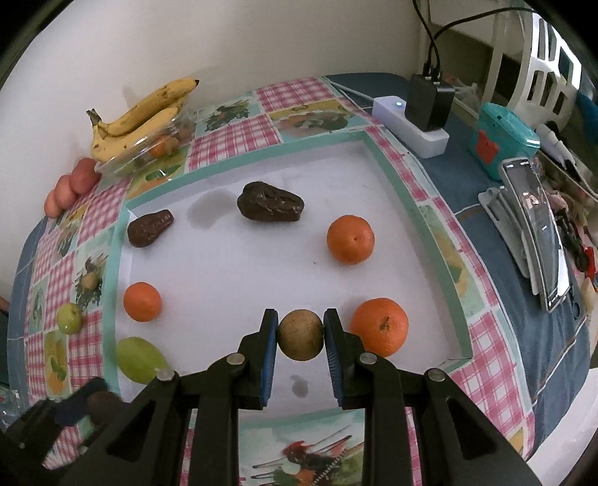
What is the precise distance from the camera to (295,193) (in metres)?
0.215

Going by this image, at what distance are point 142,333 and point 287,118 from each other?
327mm

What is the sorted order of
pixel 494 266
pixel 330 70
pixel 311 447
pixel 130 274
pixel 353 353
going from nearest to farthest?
pixel 353 353 < pixel 311 447 < pixel 494 266 < pixel 130 274 < pixel 330 70

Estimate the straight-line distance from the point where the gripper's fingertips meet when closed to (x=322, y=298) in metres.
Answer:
0.045

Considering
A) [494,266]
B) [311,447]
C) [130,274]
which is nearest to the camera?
[311,447]

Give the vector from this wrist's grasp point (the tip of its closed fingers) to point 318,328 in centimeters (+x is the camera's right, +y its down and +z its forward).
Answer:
(1.0, 0.1, -1.4)

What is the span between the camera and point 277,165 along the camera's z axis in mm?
228

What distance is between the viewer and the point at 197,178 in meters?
0.220

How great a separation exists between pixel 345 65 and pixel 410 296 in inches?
18.78

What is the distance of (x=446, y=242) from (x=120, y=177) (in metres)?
0.498

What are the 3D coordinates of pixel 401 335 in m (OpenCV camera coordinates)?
(0.064, 0.049, 0.125)

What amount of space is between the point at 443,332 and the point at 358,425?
0.094m

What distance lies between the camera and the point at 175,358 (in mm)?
161

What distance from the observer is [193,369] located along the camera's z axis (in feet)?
0.513

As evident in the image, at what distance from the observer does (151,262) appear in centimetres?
20.5

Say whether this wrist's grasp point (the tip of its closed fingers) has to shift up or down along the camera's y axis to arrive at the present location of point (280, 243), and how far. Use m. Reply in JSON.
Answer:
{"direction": "up", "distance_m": 0.048}

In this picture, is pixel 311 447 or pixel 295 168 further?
pixel 295 168

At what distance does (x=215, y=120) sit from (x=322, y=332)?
38.2cm

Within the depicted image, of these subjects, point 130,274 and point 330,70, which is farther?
point 330,70

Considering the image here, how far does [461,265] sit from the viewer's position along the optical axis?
16.8 centimetres

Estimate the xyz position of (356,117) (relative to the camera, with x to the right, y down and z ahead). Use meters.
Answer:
(0.079, -0.189, 0.264)

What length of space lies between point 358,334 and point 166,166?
325mm

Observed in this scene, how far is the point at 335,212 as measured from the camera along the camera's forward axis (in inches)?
7.90

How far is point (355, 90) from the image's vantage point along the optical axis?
1.058 ft

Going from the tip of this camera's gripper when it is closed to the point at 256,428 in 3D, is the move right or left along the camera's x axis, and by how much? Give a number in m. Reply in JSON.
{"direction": "left", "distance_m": 0.027}

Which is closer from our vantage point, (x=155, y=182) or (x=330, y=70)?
(x=155, y=182)

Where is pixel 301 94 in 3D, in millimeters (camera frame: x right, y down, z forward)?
(6, -282, 328)
